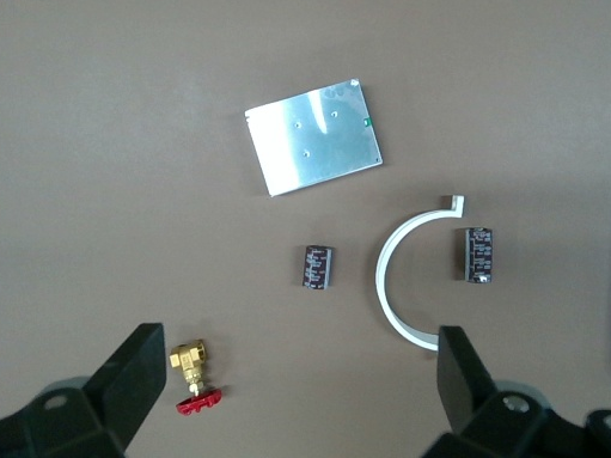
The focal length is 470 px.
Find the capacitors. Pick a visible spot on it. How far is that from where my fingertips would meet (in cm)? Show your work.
Where the fingertips would meet: pixel (301, 351), depth ≈ 16.4 cm
Capacitors: pixel (317, 267), depth ≈ 52.9 cm
Forward = object depth − fingertip depth = 52.9 − 16.4 = 36.5 cm
Right of the fingertips ≈ -0.4 cm
Down from the fingertips ≈ 4.2 cm
Total distance = √(forward² + right² + down²) = √(36.5² + (-0.4)² + 4.2²) = 36.7 cm
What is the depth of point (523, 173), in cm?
56.0
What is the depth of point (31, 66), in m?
0.54
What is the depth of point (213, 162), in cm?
54.9
